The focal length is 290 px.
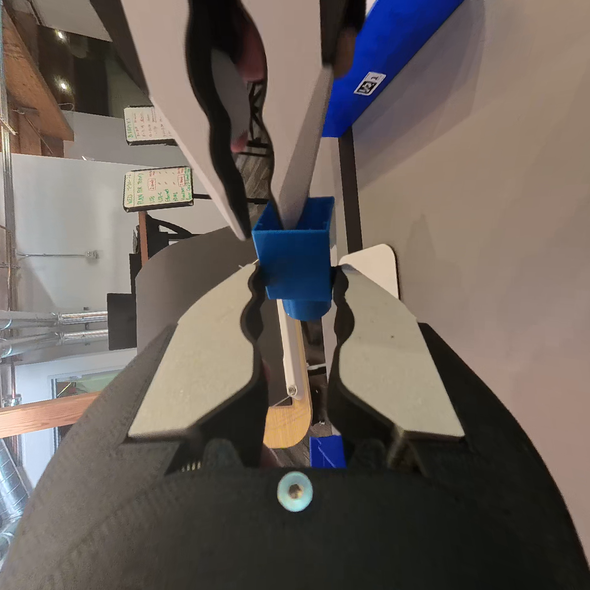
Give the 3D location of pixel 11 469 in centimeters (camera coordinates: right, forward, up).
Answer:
(-264.9, 273.2, -163.0)

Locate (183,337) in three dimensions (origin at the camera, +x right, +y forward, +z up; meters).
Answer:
(-0.033, 0.086, -0.013)

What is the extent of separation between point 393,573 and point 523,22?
0.412 meters

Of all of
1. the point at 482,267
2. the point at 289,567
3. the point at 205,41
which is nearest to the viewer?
the point at 289,567

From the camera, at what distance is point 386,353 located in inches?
3.18

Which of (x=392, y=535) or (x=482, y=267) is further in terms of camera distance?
(x=482, y=267)

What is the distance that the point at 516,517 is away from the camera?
4.9cm

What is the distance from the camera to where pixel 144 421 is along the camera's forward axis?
64 millimetres

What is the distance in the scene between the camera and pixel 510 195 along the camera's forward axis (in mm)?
280

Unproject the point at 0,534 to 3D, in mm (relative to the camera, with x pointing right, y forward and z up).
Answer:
(-2451, 2437, -1987)

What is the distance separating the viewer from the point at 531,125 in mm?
260

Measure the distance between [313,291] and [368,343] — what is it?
52 millimetres

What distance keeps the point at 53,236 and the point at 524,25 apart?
16.415 ft

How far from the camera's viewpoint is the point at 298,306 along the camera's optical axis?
0.469 feet

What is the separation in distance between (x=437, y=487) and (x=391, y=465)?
17mm

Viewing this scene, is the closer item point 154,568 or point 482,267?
point 154,568

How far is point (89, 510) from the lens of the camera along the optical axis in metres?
0.051

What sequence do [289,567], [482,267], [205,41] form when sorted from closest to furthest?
1. [289,567]
2. [205,41]
3. [482,267]

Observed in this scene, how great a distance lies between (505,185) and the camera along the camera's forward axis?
284 millimetres

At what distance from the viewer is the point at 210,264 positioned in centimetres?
48.0

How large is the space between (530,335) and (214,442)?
324 millimetres

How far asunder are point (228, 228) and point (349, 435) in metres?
0.442
